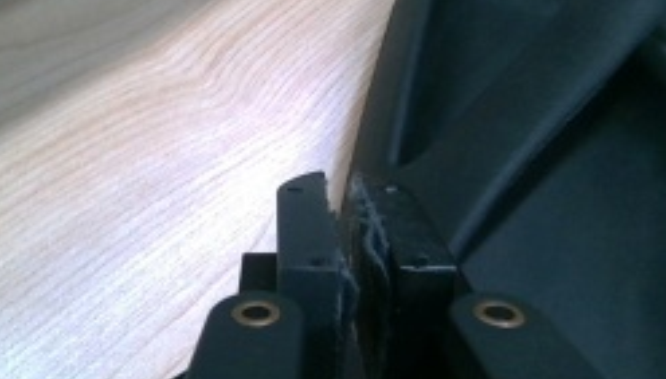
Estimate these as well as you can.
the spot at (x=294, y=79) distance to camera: 19.1 centimetres
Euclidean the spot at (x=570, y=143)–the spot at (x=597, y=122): 1.3 centimetres
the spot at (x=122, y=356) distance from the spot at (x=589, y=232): 14.5 centimetres
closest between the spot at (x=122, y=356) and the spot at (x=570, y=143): the spot at (x=122, y=356)
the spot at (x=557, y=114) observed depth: 14.4 centimetres
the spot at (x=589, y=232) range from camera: 19.0 centimetres
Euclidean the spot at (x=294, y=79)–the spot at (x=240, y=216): 5.3 centimetres
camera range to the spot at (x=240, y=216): 16.5 centimetres
